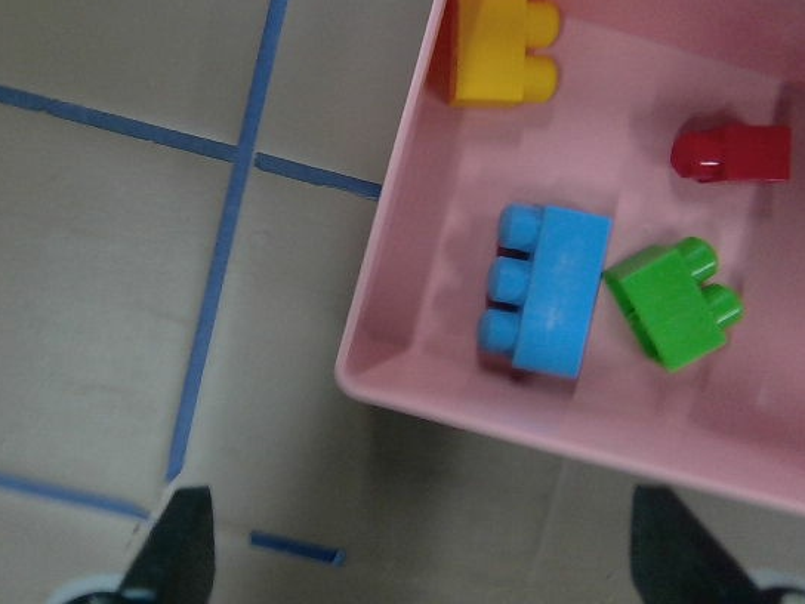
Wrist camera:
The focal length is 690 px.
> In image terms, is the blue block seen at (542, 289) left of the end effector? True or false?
False.
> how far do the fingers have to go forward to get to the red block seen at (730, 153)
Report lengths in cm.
23.7 cm.
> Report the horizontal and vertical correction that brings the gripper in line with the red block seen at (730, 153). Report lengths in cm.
Right by 18.5 cm; up by 8.7 cm.
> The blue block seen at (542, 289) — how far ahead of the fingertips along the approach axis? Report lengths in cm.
23.3 cm.
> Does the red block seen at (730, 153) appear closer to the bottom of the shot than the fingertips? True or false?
False.
